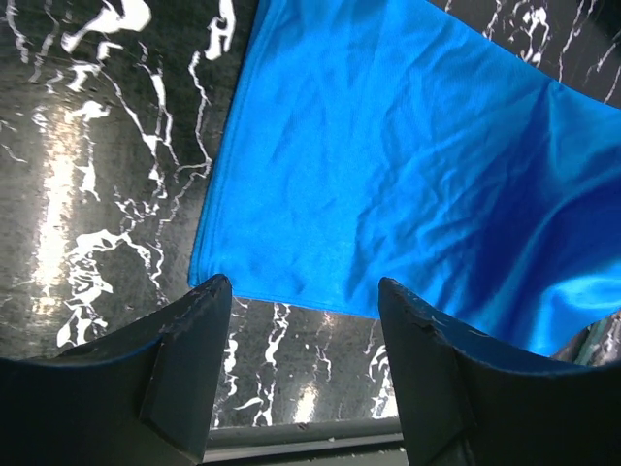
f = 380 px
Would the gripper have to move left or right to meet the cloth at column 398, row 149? right
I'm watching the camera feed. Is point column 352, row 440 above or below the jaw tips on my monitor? below
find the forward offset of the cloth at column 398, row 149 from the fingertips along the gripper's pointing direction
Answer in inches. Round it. 6 in
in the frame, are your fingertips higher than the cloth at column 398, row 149 no
